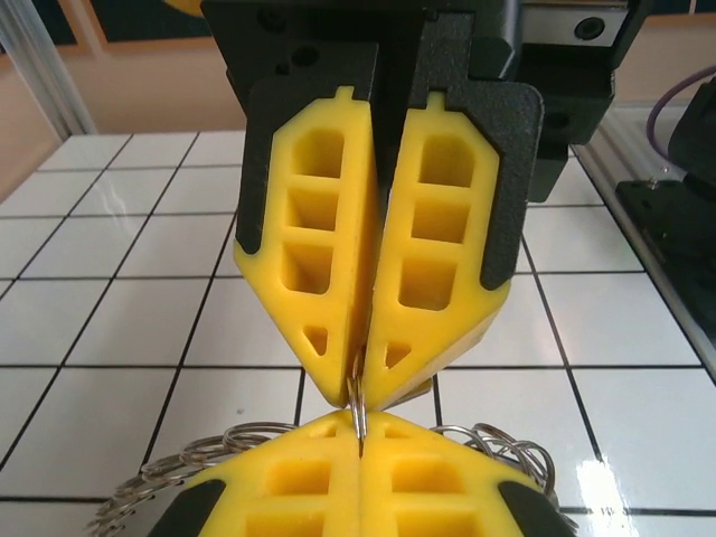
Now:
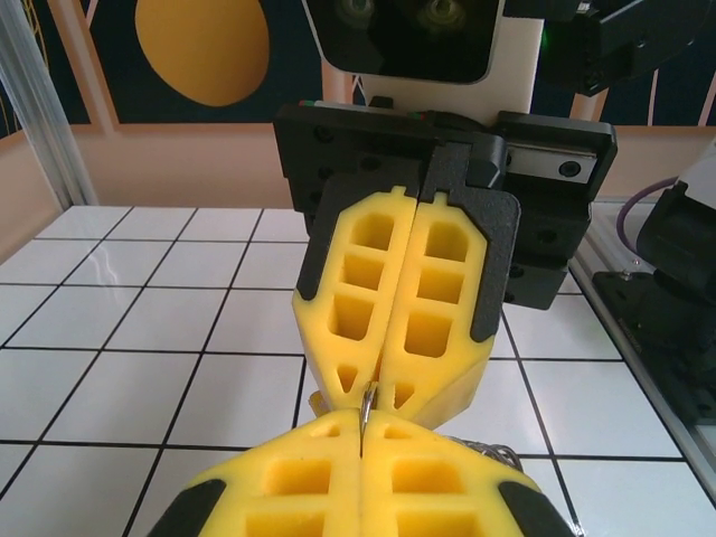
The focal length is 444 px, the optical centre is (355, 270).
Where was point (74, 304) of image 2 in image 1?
[82, 235]
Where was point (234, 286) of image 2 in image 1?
hidden
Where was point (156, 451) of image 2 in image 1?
[173, 372]
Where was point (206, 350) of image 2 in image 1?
[216, 275]
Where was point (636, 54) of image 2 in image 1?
moved
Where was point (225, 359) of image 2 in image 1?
[234, 283]
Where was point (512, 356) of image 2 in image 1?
[528, 270]
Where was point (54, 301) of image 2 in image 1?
[62, 232]
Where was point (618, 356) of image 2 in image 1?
[639, 267]
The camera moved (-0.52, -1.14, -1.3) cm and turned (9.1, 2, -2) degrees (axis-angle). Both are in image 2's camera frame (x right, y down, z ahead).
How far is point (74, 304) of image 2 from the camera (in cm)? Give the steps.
Same point in image 1: (82, 235)
Lens distortion: small
Corrected for the turn = (82, 235) rotated by (-9.1, -2, 2) degrees = (61, 296)
Disparity in x = 61 - 74 = -13 px
Pixels from centre = 61 - 355 = -294 px
Depth = (focal length * move right - pixels from centre * move ahead) / disparity = (444 * (-0.52) - (-294) * (-1.3)) / (-13) = (-230.88 - 382.2) / (-13) = -613.08 / (-13) = 47.2 cm
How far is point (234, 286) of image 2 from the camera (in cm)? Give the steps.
Same point in image 1: hidden, so can't triangulate
Estimated depth ~ 50.7 cm
